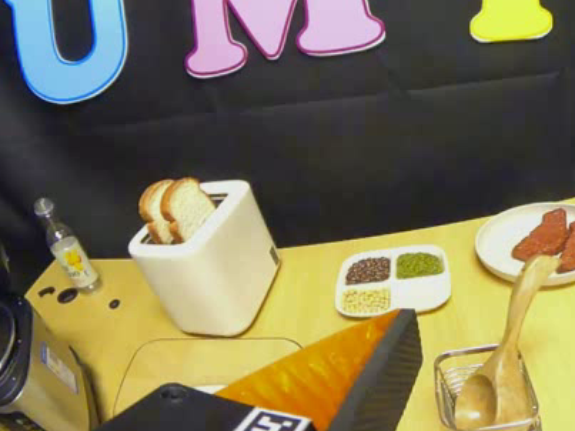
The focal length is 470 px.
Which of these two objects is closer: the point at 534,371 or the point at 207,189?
the point at 534,371

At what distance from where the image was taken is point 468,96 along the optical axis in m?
0.75

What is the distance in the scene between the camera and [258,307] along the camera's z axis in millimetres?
674

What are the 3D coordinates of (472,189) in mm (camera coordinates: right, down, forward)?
(360, -56, 838)

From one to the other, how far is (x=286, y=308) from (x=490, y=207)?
19.14 inches

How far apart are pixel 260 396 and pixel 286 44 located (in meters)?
0.73

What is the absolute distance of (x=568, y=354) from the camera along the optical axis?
41.1cm

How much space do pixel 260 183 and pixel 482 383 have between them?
0.60 m

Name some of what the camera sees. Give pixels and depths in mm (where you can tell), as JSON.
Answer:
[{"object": "rice cooker", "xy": [19, 368]}, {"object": "wooden spoon", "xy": [505, 366], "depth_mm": 324}, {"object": "plate", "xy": [501, 243], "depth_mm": 630}, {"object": "chopstick holder", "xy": [488, 418], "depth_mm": 327}]

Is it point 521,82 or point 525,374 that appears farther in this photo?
point 521,82

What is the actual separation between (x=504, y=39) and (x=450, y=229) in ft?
1.32

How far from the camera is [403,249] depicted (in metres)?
0.70

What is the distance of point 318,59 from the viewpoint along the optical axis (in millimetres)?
746

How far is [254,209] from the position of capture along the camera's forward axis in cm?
72.7

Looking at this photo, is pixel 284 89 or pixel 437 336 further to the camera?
pixel 284 89

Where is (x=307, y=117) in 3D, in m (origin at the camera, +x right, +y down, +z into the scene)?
(0.033, -0.191, 0.798)

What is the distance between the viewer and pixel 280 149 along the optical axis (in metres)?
0.83

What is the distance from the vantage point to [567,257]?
529 millimetres
